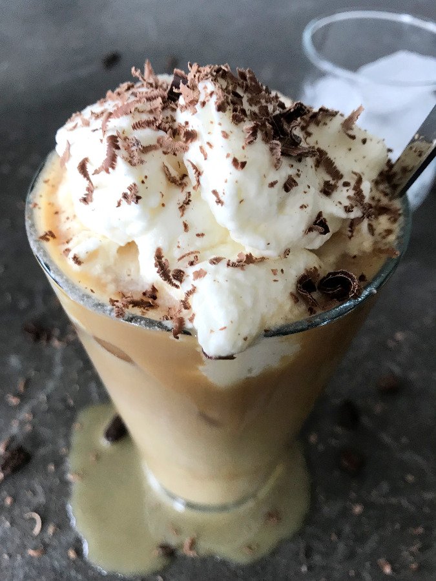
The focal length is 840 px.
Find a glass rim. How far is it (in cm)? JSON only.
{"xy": [165, 326], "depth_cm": 19.0}
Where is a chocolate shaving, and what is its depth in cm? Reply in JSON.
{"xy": [88, 179], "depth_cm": 20.1}
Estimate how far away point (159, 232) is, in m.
0.195
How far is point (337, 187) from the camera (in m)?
0.207
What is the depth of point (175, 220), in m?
0.197
